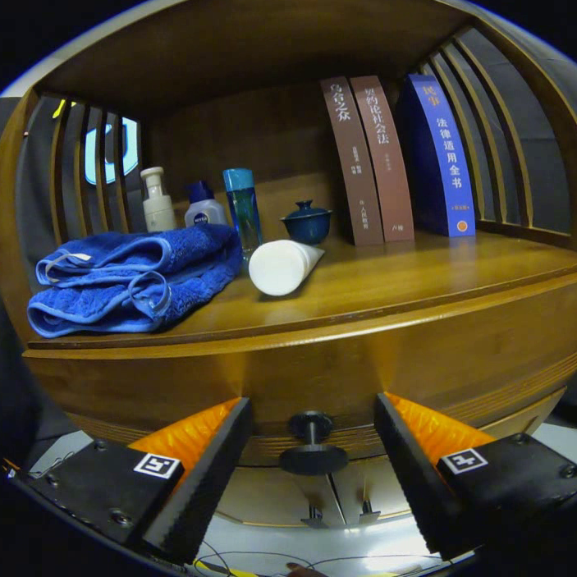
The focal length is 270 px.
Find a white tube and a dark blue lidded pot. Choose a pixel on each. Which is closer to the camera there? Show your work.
White tube: pixel (281, 267), depth: about 17.2 cm
Dark blue lidded pot: pixel (306, 222), depth: about 35.8 cm
Depths: 17.2 < 35.8
Closer to the camera: white tube
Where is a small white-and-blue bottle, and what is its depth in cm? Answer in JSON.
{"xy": [205, 206], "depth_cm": 34.9}
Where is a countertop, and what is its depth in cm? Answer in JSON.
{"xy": [420, 290], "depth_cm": 15.1}
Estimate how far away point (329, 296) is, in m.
0.168
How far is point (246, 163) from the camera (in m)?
0.421
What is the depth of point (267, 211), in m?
0.456
